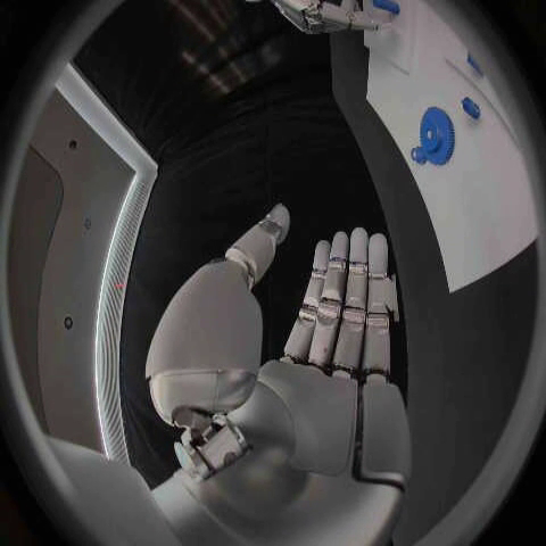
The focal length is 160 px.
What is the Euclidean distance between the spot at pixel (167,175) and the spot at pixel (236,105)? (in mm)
Roughly 848 millimeters
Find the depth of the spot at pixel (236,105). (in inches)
Roughly 40.9 inches
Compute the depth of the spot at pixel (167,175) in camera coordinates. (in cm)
Roughly 122.2 centimeters
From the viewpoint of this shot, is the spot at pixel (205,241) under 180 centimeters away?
Yes
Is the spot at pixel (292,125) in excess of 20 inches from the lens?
Yes
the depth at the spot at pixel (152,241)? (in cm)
Roughly 107.2 centimeters
